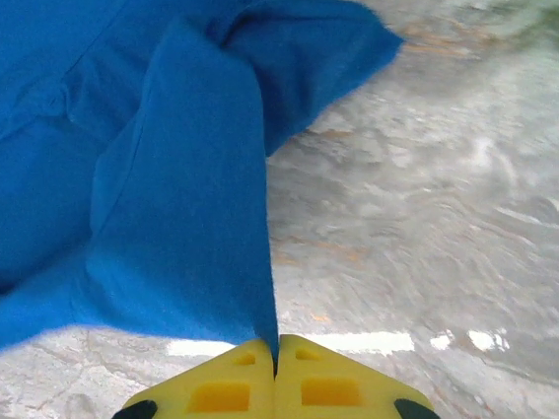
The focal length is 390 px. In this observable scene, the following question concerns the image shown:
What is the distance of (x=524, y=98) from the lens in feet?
0.724

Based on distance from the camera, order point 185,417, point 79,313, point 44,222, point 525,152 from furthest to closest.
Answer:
point 44,222
point 79,313
point 525,152
point 185,417

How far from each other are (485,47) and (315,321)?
0.198m

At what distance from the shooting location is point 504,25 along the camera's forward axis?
21.8cm

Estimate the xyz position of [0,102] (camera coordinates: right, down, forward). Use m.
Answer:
(-0.207, -0.080, 0.279)

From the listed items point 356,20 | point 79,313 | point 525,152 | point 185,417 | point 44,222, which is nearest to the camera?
point 185,417

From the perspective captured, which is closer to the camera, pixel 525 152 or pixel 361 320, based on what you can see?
pixel 525 152

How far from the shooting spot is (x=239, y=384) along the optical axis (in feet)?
0.232

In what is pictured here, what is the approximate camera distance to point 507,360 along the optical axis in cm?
24.2

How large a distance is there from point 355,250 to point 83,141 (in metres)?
0.207

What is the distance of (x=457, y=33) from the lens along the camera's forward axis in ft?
0.731

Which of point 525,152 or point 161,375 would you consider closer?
point 525,152

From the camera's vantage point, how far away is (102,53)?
0.259 m

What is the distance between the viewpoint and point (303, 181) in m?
0.253

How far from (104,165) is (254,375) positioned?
0.229m

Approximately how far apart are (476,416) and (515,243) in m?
0.117

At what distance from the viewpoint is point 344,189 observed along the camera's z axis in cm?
24.8

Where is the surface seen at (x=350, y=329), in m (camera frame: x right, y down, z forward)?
(0.048, 0.081, 0.260)

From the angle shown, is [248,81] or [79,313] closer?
[248,81]

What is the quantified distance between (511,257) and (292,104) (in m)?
0.160

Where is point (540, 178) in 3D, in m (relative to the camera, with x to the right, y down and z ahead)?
(0.151, -0.018, 0.225)

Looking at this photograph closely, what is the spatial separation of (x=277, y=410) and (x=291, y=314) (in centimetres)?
21.0

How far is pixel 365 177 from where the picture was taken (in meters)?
0.245
